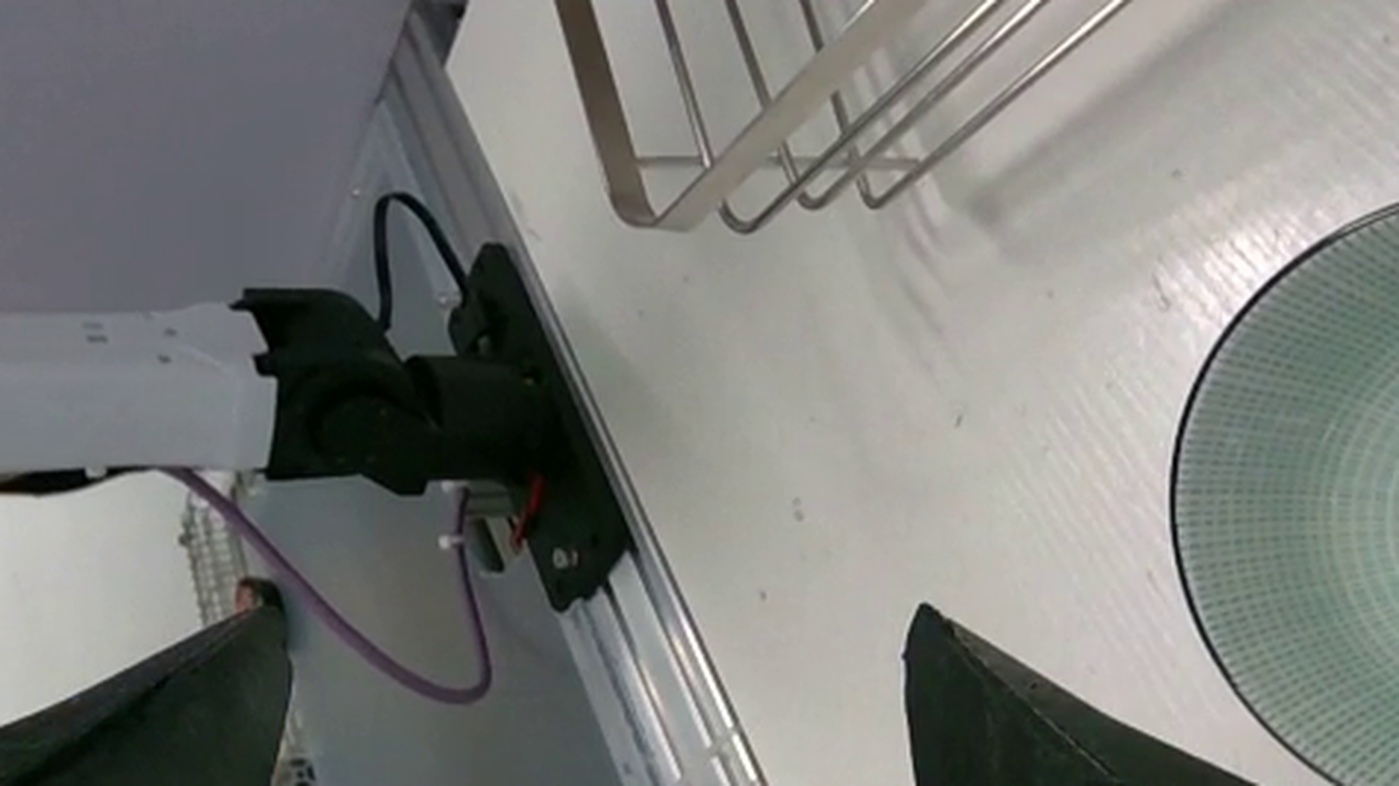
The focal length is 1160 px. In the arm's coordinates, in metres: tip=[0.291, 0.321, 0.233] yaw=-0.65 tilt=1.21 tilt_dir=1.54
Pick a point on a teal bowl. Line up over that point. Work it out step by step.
Teal bowl: pixel (1365, 434)
Where the gripper would land: (1252, 583)
Offset right in the image: about 0.015 m
Offset up in the image: about 0.029 m
Image right, in the arm's axes = (cos(yaw), sin(yaw)) = (cos(-0.65), sin(-0.65)) = (0.796, -0.605)
Image up, in the arm's axes = (-sin(yaw), cos(yaw)) = (0.605, 0.796)
Move = offset right * image right + offset up * image up = 0.015 * (0.796, -0.605) + 0.029 * (0.605, 0.796) = (0.029, 0.014) m
New position = tip + move = (0.291, 0.321) + (0.029, 0.014) = (0.320, 0.335) m
Distance to move = sqrt(0.029^2 + 0.014^2) = 0.032 m
Lined up already (within 0.02 m)? 0.032 >= 0.02, so no
